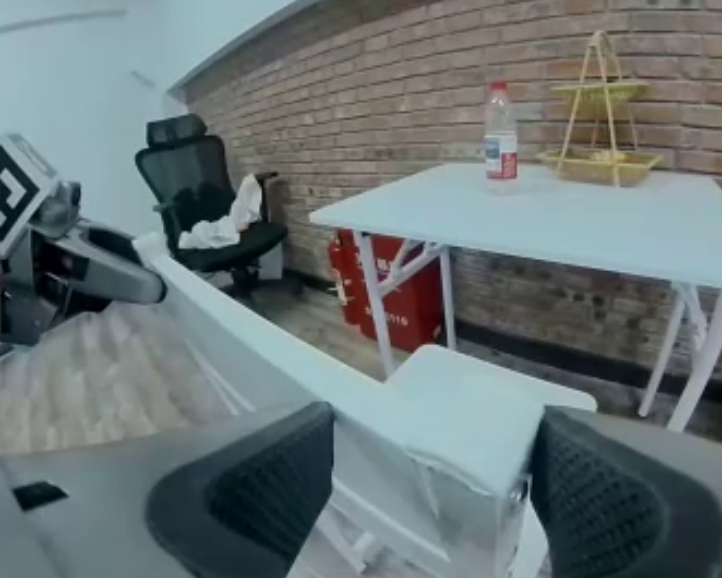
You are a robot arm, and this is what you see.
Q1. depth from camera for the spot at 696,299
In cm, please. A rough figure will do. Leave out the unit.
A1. 47

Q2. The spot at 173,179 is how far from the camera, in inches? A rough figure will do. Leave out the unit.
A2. 67

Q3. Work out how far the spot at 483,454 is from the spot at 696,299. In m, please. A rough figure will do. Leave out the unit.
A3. 0.76

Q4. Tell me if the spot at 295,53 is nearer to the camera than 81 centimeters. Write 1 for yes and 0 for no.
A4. 0

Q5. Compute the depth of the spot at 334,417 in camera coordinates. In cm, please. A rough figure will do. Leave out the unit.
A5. 11

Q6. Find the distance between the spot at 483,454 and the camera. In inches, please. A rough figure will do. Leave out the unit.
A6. 3

